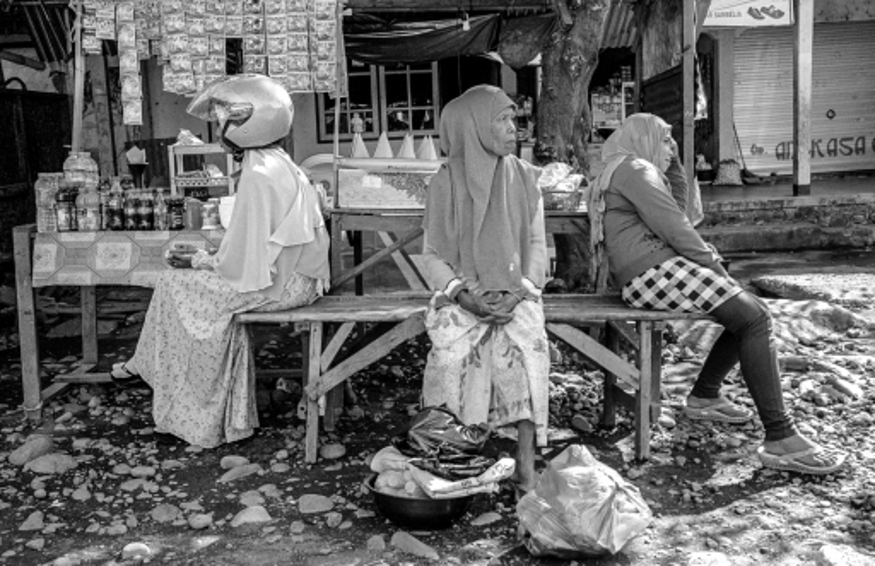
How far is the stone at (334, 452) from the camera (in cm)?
458.4
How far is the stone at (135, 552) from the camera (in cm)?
349.4
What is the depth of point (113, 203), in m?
5.180
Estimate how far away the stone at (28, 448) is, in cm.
461.3
